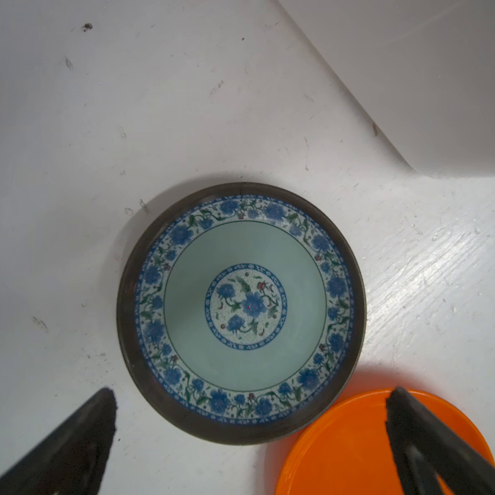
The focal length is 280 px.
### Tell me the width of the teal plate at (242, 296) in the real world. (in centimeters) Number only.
15

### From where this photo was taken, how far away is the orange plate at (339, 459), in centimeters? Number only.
19

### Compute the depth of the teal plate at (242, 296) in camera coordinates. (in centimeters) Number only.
18

